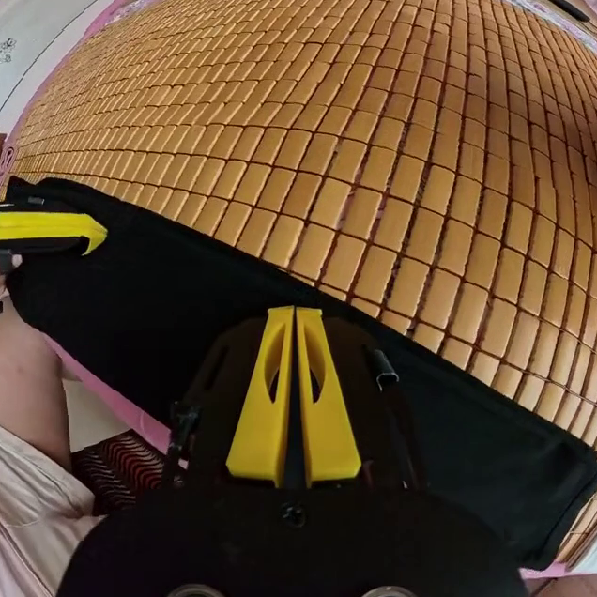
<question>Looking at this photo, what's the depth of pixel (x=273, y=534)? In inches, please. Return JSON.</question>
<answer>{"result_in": 1.5}</answer>
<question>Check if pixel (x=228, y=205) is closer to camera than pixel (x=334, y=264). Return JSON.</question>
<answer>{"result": false}</answer>
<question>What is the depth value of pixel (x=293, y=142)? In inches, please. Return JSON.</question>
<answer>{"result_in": 9.0}</answer>
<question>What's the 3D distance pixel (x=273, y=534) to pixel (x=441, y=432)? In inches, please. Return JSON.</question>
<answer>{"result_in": 7.0}</answer>
